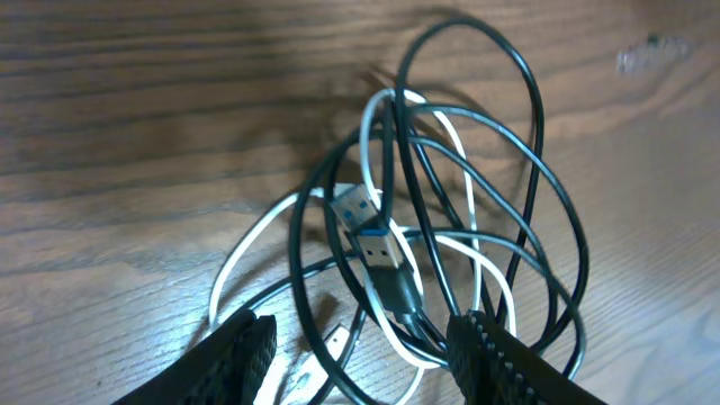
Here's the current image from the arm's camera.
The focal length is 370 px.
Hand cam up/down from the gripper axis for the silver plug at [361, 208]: up
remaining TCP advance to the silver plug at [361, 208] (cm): 5
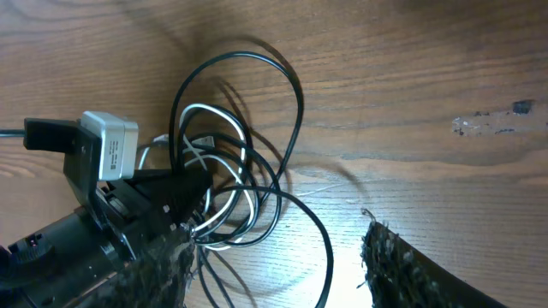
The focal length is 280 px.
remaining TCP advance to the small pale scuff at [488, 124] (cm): 12
